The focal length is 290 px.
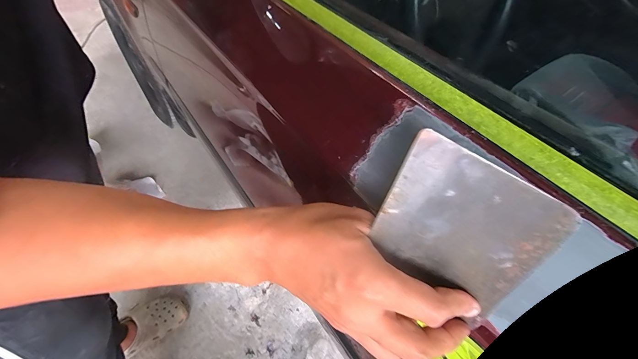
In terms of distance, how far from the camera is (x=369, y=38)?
264 millimetres

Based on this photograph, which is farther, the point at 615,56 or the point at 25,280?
the point at 615,56

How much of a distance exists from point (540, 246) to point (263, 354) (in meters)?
0.90

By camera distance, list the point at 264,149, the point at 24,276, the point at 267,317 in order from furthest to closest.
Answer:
the point at 267,317 > the point at 264,149 > the point at 24,276

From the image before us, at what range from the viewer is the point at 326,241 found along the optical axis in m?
0.18

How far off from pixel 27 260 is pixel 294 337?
0.85 m

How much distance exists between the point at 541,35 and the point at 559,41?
0.274 ft

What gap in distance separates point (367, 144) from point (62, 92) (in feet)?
0.99

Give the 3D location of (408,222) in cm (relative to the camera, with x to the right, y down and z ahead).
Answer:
(5.5, 2.7, 17.9)

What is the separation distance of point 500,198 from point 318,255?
10.7 centimetres

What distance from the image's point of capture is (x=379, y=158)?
248 millimetres

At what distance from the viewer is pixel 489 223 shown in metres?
0.17

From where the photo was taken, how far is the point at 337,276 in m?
0.17

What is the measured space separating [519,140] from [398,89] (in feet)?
0.32

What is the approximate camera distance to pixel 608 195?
0.17m

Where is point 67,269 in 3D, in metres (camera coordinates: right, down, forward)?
(-0.162, 0.058, 0.188)

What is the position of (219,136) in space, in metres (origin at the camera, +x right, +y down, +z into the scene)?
(-0.287, -0.125, 0.847)

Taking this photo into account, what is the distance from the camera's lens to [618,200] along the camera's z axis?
0.543ft

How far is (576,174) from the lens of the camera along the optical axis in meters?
0.18

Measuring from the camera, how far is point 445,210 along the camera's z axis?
0.554 feet

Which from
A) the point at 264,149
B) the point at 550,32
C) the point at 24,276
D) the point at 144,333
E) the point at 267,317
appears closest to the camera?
the point at 24,276

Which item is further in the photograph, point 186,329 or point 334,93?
point 186,329

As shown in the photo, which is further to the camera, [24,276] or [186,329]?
[186,329]
